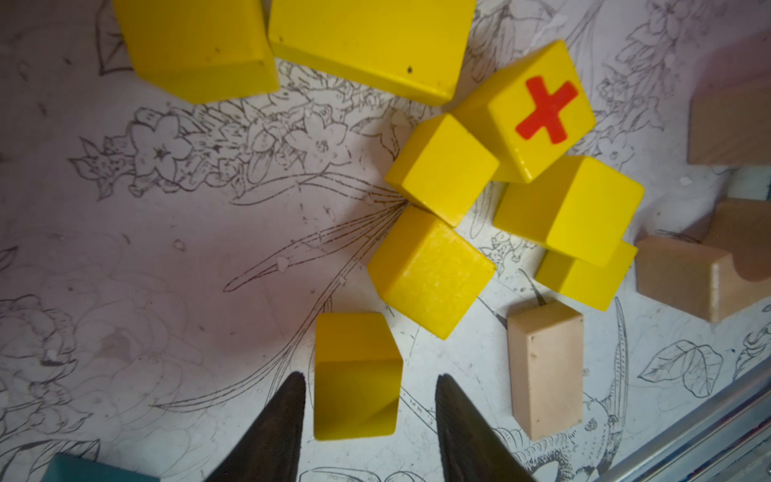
If the camera faces along -z, as in OpenGL, which would have the larger z coordinate, the red cross or the tan block at (x=544, y=330)?
=> The red cross.
Trimming a strip off just one side edge, which side, left or right, would you crop to cut out the yellow cube at (x=528, y=114) but keep the yellow block at (x=357, y=384)?
=> Right.
From the camera's view, to sweep the tan block at (x=544, y=330) away from the gripper, do you sweep to the right?
=> Yes.
From the camera's view, which side of the gripper is the red cross on, right or left?
=> Right.
In a horizontally flipped copy of this photo, is the red cross to the left or right of the yellow block at (x=357, y=384)?
=> Left.
To crop the yellow cube at (x=528, y=114) out of the photo while keeping the yellow block at (x=357, y=384), which edge should you trim from: bottom or top?
=> Top.
